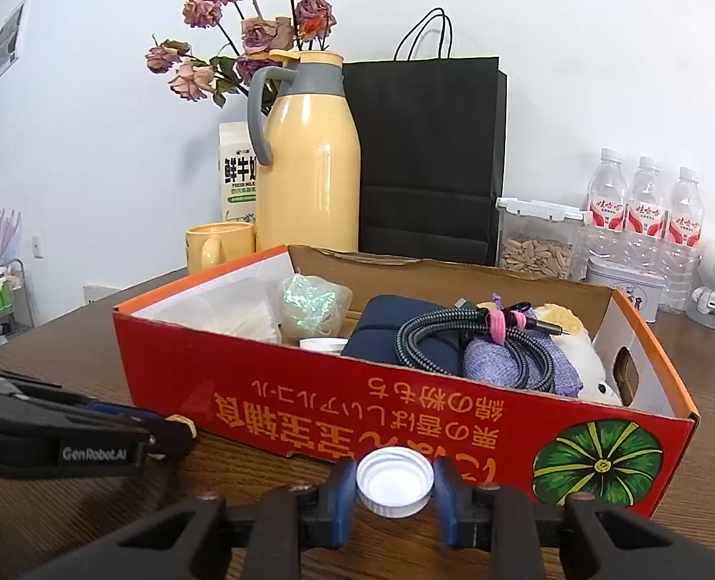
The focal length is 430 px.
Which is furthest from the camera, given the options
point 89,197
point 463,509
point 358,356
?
point 89,197

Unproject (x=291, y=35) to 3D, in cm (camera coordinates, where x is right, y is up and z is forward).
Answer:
(-10.3, 38.2, 55.5)

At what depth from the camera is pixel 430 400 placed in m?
0.175

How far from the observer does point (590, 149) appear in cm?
57.6

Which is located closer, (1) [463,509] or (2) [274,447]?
(1) [463,509]

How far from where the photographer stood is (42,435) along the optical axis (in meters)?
0.108

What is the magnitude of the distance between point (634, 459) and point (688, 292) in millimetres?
539

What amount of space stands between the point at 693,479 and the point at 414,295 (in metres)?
0.289

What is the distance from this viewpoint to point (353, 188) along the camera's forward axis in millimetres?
555

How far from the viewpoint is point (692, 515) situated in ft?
0.519

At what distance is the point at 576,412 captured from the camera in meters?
0.151

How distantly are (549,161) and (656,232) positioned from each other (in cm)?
19.7

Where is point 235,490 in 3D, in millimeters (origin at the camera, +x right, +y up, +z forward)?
(-64, -100, 197)

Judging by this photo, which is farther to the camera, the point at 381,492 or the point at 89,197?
the point at 89,197

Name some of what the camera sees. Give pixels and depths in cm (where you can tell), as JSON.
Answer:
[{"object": "water bottles", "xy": [647, 211]}, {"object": "white cap", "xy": [395, 481], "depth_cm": 11.9}, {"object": "red box", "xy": [395, 405], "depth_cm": 18.2}]

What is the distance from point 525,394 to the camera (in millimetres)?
158

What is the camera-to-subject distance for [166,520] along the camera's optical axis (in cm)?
7.4

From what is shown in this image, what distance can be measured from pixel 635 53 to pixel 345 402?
68.7cm
